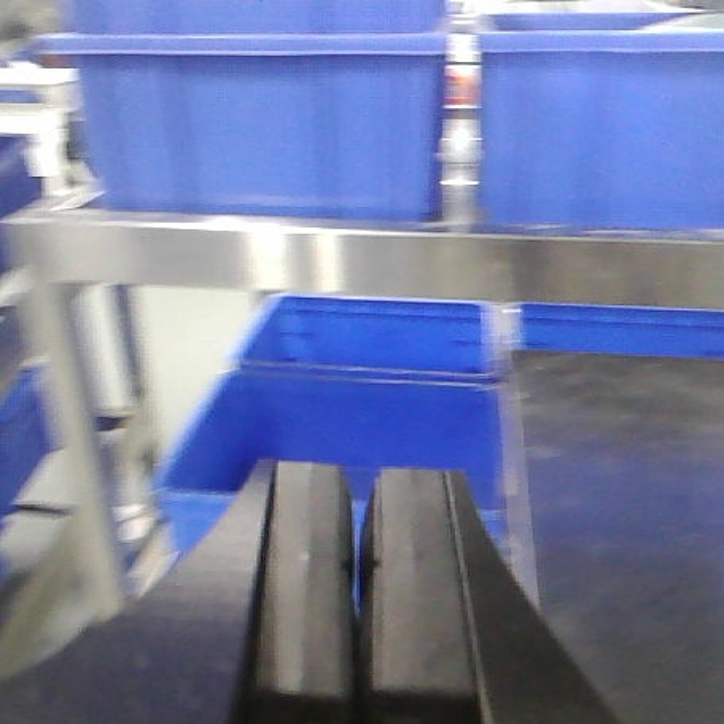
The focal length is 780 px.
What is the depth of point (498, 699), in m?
0.069
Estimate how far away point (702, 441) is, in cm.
53.5
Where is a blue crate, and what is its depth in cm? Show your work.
Location: (312, 126)
Edges: (86, 126), (439, 126)
Size in the image = 439 - 86 = 353 px
Real size ≈ 32.0 cm
Depth = focal length * real size / size in the image = 780 * 32.0 / 353 = 70.7 cm
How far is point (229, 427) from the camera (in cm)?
120.6
